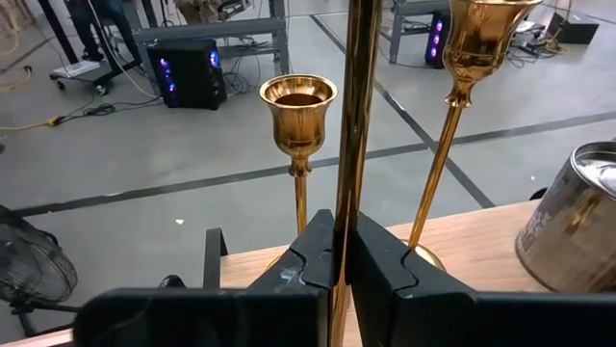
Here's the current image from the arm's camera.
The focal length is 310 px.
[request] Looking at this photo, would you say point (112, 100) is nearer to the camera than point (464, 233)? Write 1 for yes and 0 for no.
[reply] 0
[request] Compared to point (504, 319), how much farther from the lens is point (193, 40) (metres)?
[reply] Seen from the camera, point (193, 40) lies further off than point (504, 319) by about 2.50 m.
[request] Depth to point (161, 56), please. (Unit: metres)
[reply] Looking through the camera, point (161, 56) is about 2.47 m away.
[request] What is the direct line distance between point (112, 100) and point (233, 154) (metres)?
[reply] The direct distance between point (112, 100) and point (233, 154) works out to 1.51 m.
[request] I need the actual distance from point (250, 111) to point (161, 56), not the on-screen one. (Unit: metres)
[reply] Between point (250, 111) and point (161, 56), the distance is 0.82 m.
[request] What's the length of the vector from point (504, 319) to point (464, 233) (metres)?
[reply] As the crow flies, point (504, 319) to point (464, 233) is 0.26 m.
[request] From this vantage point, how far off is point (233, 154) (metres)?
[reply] From the viewpoint of this photo, point (233, 154) is 2.15 m away.
